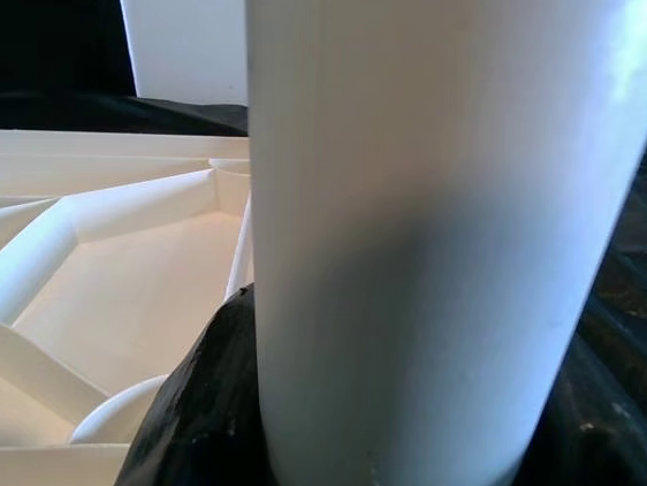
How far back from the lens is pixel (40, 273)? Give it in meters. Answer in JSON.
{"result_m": 0.240}
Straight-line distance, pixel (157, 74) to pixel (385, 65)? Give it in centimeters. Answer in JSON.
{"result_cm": 63.1}
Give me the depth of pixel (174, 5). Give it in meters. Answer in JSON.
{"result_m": 0.563}
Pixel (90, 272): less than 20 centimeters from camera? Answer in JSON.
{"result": false}
